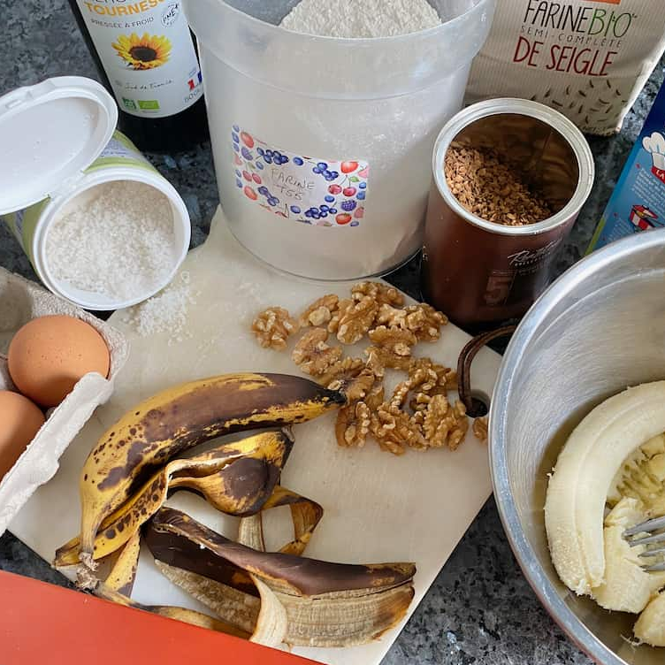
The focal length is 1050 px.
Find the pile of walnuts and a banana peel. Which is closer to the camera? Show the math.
Pile of walnuts: at (366, 373), depth ≈ 59.4 cm
Banana peel: at (287, 588), depth ≈ 52.6 cm
Compare the depths: 52.6 < 59.4
Closer: banana peel
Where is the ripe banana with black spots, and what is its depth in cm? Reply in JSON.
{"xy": [186, 431], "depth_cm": 55.0}
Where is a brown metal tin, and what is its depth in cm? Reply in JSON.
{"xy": [493, 249], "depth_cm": 54.9}
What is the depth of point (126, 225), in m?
0.601
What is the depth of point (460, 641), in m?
0.547
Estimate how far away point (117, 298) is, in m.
0.595
